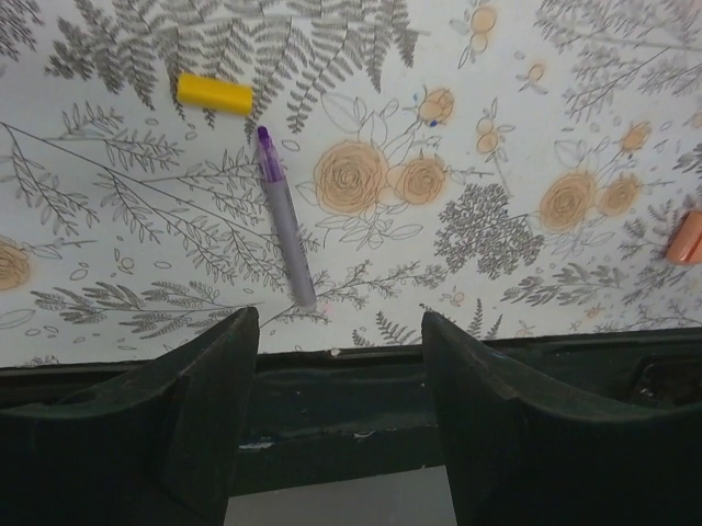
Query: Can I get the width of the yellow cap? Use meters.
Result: Maybe 0.012 metres.
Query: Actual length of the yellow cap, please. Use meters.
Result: 0.030 metres or so.
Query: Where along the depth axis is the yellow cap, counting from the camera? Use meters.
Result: I'd estimate 0.181 metres.
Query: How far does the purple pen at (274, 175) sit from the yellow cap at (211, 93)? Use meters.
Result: ~0.045 metres
